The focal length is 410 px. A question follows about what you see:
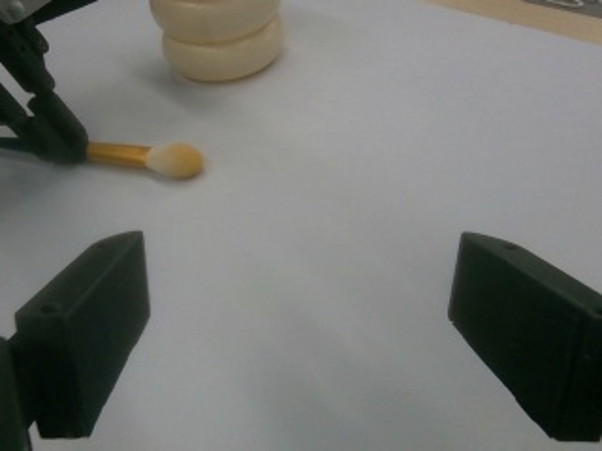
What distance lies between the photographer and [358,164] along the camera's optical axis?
0.26m

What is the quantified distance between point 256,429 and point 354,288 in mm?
77

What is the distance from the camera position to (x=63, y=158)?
0.27 meters

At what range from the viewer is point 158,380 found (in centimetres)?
17.2

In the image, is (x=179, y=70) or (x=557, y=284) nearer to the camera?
(x=557, y=284)

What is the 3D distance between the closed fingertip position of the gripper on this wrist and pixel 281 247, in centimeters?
10.4

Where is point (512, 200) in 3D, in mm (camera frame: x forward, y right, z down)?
(233, 114, -14)

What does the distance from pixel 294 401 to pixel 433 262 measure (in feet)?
0.32

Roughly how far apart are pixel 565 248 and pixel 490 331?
149 millimetres

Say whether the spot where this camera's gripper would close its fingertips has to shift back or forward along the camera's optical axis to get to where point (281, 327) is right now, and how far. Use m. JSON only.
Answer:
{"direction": "forward", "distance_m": 0.074}

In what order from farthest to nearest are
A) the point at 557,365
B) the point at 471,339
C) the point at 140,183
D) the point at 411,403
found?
the point at 140,183 > the point at 411,403 > the point at 471,339 > the point at 557,365

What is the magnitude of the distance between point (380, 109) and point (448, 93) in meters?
0.05

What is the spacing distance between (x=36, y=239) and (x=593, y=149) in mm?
331

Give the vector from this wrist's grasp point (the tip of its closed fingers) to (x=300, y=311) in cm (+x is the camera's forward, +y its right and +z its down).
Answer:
(8.0, 0.1, 3.3)

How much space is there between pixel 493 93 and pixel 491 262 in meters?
0.25

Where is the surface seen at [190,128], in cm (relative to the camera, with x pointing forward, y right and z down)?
(28.8, -7.9, -7.0)

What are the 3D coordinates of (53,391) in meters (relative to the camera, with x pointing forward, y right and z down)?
(0.064, -0.041, 0.028)

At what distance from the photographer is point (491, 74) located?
1.034 feet

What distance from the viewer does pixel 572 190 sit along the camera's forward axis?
0.24m

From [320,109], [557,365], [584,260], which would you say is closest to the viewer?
[557,365]

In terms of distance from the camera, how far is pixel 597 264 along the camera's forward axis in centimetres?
20.5

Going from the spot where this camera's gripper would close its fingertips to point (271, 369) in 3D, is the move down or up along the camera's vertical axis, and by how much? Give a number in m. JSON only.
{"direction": "down", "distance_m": 0.055}

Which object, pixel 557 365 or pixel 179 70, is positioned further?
pixel 179 70

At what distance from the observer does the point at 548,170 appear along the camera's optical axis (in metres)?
0.25

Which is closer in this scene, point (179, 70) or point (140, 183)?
point (140, 183)

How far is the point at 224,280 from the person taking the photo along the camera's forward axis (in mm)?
204

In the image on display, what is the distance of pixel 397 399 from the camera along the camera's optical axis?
6.52 inches
